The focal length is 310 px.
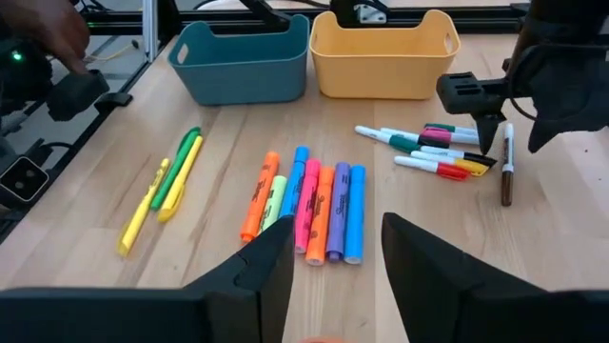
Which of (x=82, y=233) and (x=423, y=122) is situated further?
(x=423, y=122)

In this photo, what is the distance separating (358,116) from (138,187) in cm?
31.3

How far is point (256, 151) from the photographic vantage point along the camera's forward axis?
41.6 centimetres

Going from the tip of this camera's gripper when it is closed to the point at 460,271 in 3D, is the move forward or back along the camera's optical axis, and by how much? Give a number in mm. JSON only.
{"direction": "back", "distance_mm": 45}

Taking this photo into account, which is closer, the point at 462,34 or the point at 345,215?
the point at 345,215

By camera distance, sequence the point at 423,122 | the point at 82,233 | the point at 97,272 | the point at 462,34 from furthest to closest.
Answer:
1. the point at 462,34
2. the point at 423,122
3. the point at 82,233
4. the point at 97,272

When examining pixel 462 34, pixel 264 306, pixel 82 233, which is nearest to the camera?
pixel 264 306

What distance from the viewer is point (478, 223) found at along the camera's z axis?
32.3 cm

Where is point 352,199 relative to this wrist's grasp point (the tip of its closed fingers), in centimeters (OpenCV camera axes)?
(4.1, 1.1, 22.8)

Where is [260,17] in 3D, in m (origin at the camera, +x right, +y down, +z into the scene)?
(-0.091, -0.307, 0.600)

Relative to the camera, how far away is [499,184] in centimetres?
35.2

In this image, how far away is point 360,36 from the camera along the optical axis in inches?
20.23

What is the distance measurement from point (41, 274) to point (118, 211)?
9.4 centimetres

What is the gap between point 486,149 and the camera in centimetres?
35.5

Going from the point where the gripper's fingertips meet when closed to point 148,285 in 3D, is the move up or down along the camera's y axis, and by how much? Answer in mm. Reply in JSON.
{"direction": "down", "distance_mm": 94}

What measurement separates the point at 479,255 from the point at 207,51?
50.4 cm

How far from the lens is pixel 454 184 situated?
357 mm

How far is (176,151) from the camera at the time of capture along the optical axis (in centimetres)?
42.8

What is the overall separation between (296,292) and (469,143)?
0.938 ft

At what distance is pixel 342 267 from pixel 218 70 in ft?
1.011

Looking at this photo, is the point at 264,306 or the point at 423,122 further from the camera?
the point at 423,122

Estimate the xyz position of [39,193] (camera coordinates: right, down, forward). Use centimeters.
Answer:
(-34.2, 2.7, 38.6)

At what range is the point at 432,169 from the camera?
368 mm

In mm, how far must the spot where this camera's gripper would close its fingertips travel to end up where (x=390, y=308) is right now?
205

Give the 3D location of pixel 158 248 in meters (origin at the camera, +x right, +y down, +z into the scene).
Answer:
(-0.161, 0.082, 0.330)

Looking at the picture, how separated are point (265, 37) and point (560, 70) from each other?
1.359 ft

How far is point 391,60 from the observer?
1.320ft
